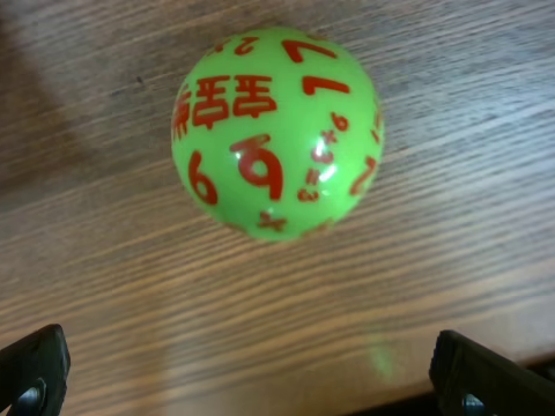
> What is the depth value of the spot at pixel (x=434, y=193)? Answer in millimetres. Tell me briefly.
The spot at pixel (x=434, y=193) is at a depth of 187 mm.
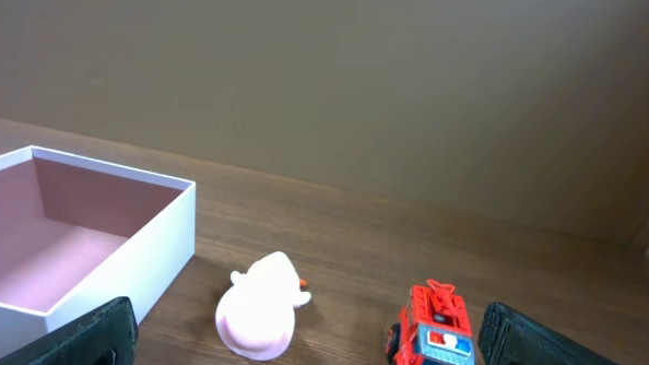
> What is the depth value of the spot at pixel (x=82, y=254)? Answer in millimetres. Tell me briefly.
The spot at pixel (x=82, y=254) is at a depth of 364 mm.
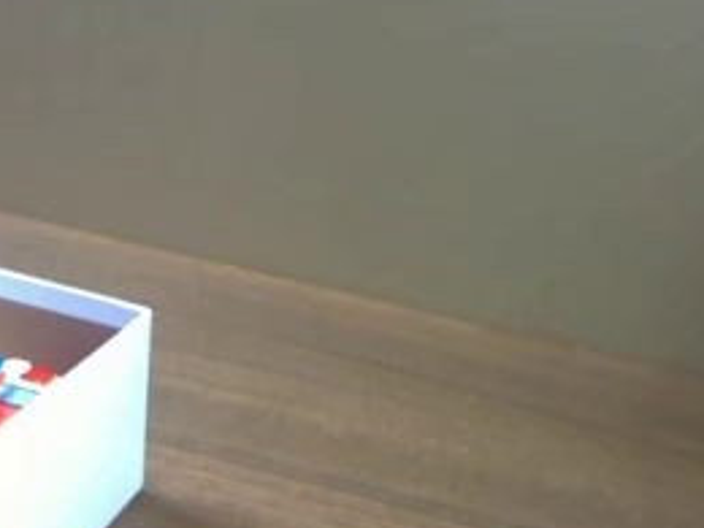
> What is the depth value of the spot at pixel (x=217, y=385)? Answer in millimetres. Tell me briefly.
The spot at pixel (x=217, y=385) is at a depth of 500 mm.
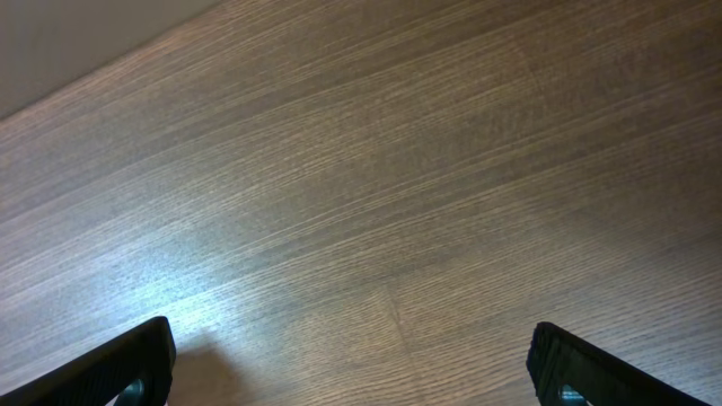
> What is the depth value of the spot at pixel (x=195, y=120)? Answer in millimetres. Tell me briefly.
The spot at pixel (x=195, y=120) is at a depth of 327 mm.
